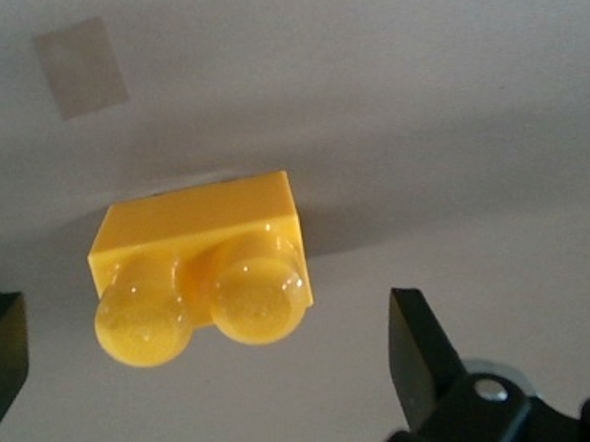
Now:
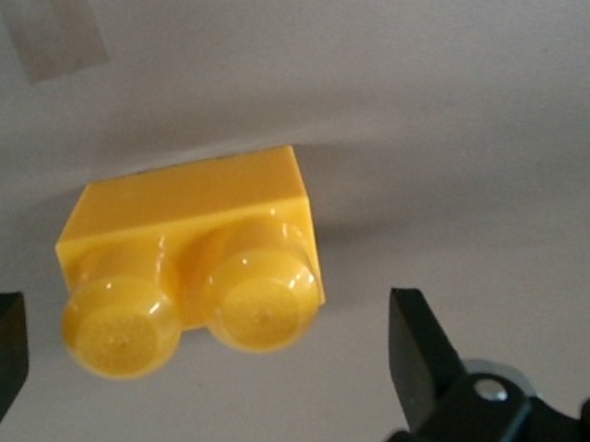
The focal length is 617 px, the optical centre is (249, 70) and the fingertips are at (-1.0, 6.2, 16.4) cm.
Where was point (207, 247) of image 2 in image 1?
[213, 257]
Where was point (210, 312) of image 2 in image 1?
[217, 311]
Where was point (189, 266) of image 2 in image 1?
[199, 273]
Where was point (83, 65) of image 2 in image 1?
[107, 104]
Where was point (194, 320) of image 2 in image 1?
[204, 318]
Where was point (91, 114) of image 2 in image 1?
[114, 145]
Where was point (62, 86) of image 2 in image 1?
[90, 121]
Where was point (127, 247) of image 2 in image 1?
[147, 258]
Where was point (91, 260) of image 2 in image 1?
[117, 269]
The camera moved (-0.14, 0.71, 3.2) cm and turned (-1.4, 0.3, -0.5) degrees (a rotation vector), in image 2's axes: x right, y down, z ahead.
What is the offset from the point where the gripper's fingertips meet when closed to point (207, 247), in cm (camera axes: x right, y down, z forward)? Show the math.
Match in image 1: (213, 257)
Lens distortion: small
Corrected for the turn = (213, 257) rotated by (1.4, -0.3, 0.5) degrees = (208, 240)
Disparity in y = 240 - 247 = -7 px, too small to triangulate
Depth by eye ≈ 15.7 cm
Right of the camera = (x - centre x) × depth / focal length = (207 - 249) × 15.7 / 617 = -1.1 cm
Down from the camera = (y - centre y) × depth / focal length = (247 - 70) × 15.7 / 617 = 4.5 cm
Offset = (right, down, depth) - fingertips = (-1.1, 4.5, 15.7) - (-1.0, 6.2, 16.4) = (-0.1, -1.7, -0.7) cm
Would the fingertips close on that exact spot? maybe
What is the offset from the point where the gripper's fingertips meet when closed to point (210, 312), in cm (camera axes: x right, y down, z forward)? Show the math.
Match in image 1: (217, 311)
Lens distortion: small
Corrected for the turn = (217, 311) rotated by (1.4, -0.3, 0.5) degrees = (212, 294)
Disparity in y = 294 - 312 = -18 px
Pixels from centre = 294 - 70 = 224 px
Depth = (focal length × move down - pixels from centre × move ahead) / disparity = (617 × 0.71 - 224 × 3.2) / (-18) = (438.07 - 716.8) / (-18) = -278.73 / (-18) = 15.5 cm
Right of the camera = (x - centre x) × depth / focal length = (210 - 249) × 15.5 / 617 = -1.0 cm
Down from the camera = (y - centre y) × depth / focal length = (312 - 70) × 15.5 / 617 = 6.1 cm
Offset = (right, down, depth) - fingertips = (-1.0, 6.1, 15.5) - (-1.0, 6.2, 16.4) = (0.0, -0.1, -0.9) cm
Would the fingertips close on that exact spot? yes
